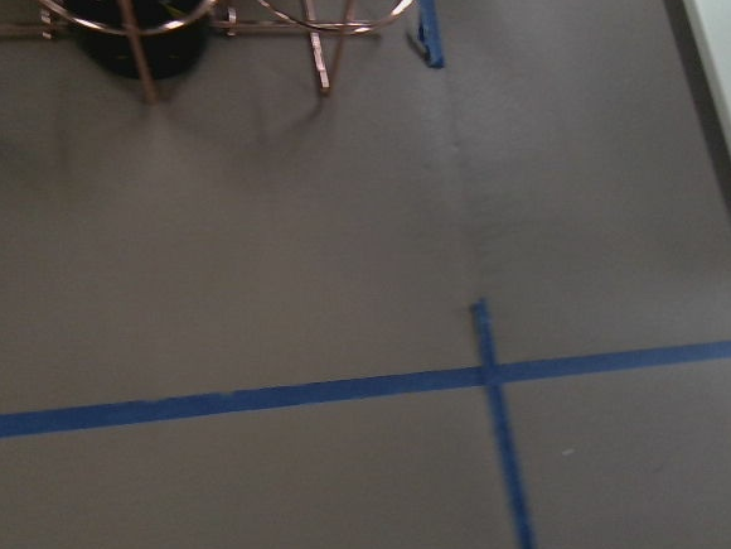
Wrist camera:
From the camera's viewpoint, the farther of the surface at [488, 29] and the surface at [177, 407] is the surface at [488, 29].
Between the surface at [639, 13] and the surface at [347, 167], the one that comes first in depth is the surface at [347, 167].
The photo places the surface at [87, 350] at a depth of 26.4 cm.
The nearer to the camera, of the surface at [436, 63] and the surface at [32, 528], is the surface at [32, 528].
